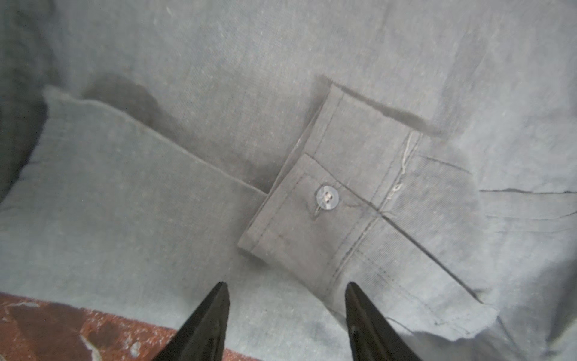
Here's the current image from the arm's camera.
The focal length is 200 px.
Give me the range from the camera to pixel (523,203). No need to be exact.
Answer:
~13 centimetres
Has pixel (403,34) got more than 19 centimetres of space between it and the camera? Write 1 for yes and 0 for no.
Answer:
0
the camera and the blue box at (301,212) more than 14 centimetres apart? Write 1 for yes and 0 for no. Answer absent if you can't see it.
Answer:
absent
